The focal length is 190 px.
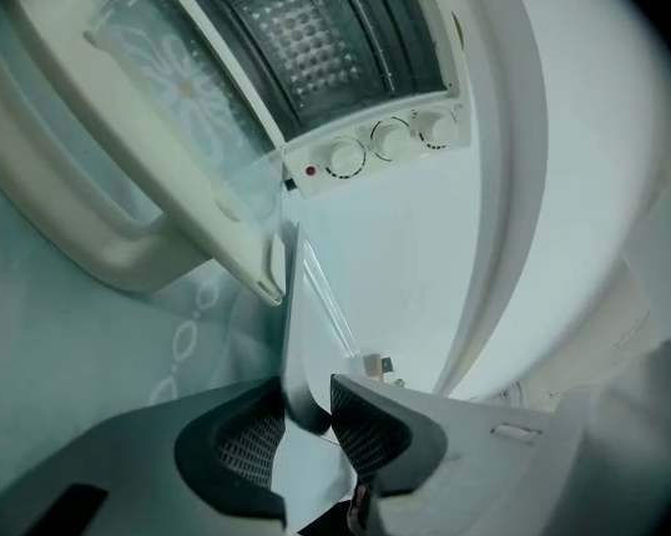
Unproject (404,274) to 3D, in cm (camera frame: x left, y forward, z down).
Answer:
(-30.4, 81.3, 2.8)

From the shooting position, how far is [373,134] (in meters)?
0.19

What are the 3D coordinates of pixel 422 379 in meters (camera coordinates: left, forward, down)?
(-0.940, 1.737, 1.154)

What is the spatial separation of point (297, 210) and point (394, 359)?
1.44 meters

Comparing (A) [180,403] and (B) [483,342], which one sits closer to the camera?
(A) [180,403]

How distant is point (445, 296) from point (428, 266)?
268 millimetres

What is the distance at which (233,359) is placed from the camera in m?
0.08

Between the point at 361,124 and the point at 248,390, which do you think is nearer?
the point at 248,390

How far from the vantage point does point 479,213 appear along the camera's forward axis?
645 mm

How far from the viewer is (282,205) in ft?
0.71

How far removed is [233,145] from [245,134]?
0.124 ft

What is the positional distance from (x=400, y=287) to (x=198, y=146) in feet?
2.89

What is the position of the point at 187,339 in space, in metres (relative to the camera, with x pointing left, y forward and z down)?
(0.060, 0.060, 0.029)

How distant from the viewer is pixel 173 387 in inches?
1.84

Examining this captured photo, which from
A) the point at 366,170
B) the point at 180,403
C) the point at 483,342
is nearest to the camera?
the point at 180,403

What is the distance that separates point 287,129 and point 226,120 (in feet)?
0.27

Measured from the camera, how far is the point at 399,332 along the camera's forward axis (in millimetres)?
1106

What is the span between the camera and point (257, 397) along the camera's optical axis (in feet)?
0.23

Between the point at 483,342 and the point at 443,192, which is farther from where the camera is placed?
the point at 483,342

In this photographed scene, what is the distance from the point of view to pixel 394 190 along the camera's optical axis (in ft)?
1.91

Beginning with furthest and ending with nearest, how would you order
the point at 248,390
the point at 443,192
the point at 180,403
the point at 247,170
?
the point at 443,192 > the point at 247,170 > the point at 248,390 > the point at 180,403

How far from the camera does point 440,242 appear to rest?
0.72 meters
